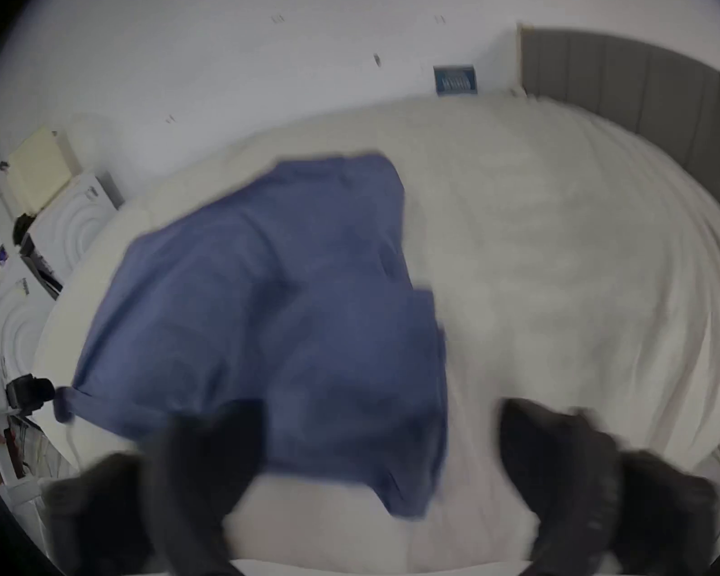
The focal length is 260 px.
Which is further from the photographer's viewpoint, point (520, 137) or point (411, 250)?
point (520, 137)

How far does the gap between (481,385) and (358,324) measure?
0.107 m

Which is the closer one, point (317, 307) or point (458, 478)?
point (458, 478)

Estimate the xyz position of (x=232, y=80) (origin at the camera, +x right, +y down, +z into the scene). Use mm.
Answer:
(-557, -850, 755)

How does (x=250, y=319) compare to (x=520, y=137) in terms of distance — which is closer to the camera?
(x=250, y=319)

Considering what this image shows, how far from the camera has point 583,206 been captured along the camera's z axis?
0.787 feet

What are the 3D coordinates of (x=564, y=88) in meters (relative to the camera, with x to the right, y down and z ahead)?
(0.602, -0.610, 0.441)

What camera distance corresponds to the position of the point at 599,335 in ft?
0.494

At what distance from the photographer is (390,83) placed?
2.653ft

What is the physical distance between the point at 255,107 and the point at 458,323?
1158 millimetres

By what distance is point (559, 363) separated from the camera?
0.501 feet

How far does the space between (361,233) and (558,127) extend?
1.911ft

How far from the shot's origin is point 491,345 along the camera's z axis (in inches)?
7.11

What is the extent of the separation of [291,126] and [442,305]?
39.18 inches

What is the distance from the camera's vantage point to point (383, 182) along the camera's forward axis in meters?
0.336

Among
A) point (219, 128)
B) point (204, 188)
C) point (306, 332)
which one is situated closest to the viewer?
point (306, 332)

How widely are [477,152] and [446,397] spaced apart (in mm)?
403

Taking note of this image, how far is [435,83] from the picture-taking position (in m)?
0.792

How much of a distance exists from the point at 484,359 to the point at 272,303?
0.203 m

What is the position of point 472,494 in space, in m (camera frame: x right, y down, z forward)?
(0.070, 0.137, 0.122)

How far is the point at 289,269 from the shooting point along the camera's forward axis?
0.276m

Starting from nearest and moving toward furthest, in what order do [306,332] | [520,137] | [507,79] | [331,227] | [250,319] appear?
[306,332]
[250,319]
[331,227]
[520,137]
[507,79]

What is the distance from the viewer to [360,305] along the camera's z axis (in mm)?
218
